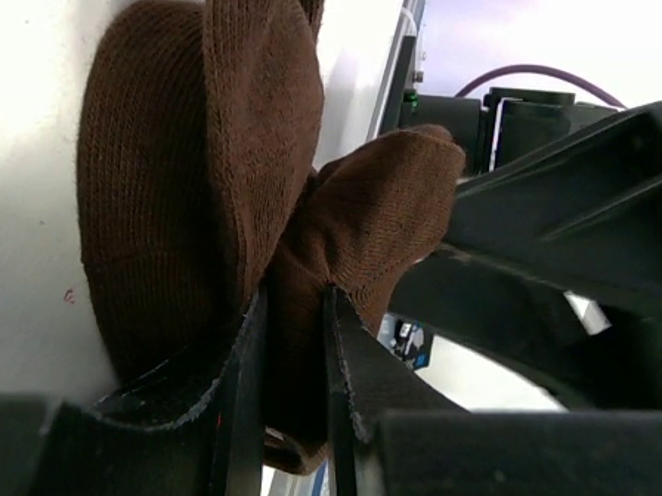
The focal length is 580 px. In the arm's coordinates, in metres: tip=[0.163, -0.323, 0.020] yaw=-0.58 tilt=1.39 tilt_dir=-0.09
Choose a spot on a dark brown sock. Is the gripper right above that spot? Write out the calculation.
Dark brown sock: pixel (206, 166)
Going straight down, the gripper lands at: (239, 289)
Offset right in the picture ≈ -0.028 m
Offset up in the picture ≈ 0.043 m
Picture right, in the arm's axes = (cos(yaw), sin(yaw)) = (cos(-0.58), sin(-0.58)) = (0.836, -0.548)
Picture up, in the arm's axes = (-sin(yaw), cos(yaw)) = (0.548, 0.836)
Move = offset right × picture right + offset up × picture up = -0.028 × (0.836, -0.548) + 0.043 × (0.548, 0.836) = (0.000, 0.051) m
New position = tip + move = (0.163, -0.323) + (0.000, 0.051) = (0.163, -0.272) m
Length of the move = √(0.000² + 0.051²) = 0.051 m
Lined up (within 0.02 m)? 0.051 ≥ 0.02, so no
